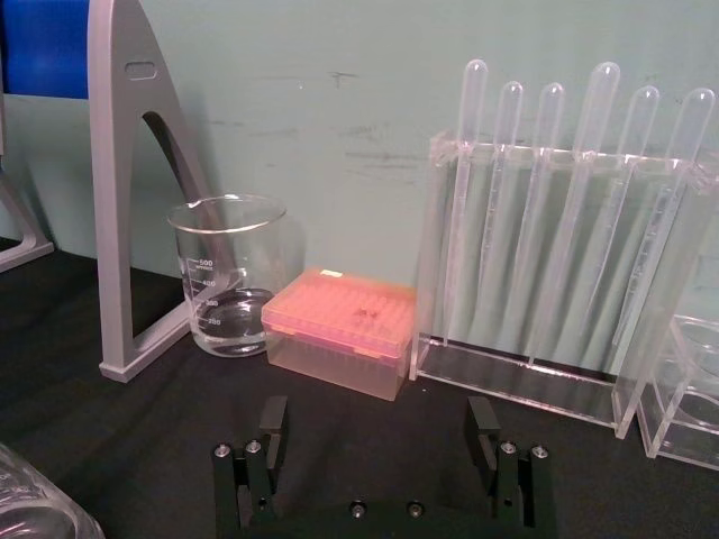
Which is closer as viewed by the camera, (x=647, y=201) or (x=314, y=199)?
(x=647, y=201)

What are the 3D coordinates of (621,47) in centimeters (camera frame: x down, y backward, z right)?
(-13.7, -26.9, 16.3)

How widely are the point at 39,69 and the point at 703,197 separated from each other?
0.434m

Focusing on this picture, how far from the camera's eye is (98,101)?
0.294 metres

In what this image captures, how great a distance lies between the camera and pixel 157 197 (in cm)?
47.0

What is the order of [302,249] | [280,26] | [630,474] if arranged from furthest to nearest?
[302,249], [280,26], [630,474]

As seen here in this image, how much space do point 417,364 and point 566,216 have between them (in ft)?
0.516

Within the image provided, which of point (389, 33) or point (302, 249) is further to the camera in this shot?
point (302, 249)

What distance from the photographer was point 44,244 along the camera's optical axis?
554mm

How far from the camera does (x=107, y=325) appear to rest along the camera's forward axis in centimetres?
33.6

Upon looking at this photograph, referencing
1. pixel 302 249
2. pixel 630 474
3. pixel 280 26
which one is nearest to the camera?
pixel 630 474

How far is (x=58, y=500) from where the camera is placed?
217mm

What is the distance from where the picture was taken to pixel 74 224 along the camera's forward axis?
0.540 meters

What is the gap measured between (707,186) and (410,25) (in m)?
0.210

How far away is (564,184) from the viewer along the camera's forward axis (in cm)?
31.0

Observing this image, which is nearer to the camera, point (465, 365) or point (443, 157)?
point (443, 157)

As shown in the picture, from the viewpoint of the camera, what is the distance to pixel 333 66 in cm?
34.2

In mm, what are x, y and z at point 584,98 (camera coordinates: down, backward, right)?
(-113, -288, 150)

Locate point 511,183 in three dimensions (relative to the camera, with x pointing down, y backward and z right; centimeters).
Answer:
(-6.3, -32.4, 11.4)

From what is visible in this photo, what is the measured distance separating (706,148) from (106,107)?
0.389m

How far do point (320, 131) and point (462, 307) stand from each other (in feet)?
0.627

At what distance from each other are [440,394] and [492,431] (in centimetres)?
19.6

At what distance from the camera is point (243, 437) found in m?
0.298
